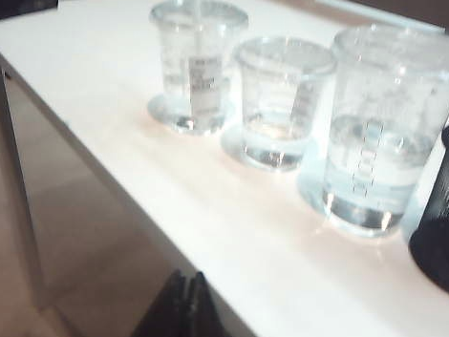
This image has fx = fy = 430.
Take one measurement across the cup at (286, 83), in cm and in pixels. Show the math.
Physical size ≈ 12.4 cm
Edges: (286, 37), (286, 169)
Apparent size = 169 − 37 = 132 px
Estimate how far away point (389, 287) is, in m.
0.29
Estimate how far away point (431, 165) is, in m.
0.43
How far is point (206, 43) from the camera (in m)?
0.40
